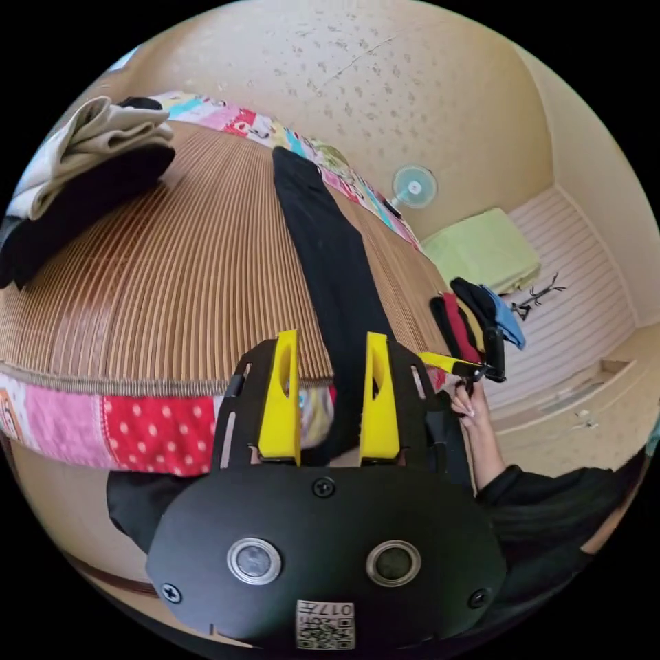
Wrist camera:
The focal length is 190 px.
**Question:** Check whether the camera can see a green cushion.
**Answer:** Yes.

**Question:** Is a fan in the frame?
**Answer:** Yes.

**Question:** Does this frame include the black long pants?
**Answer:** Yes.

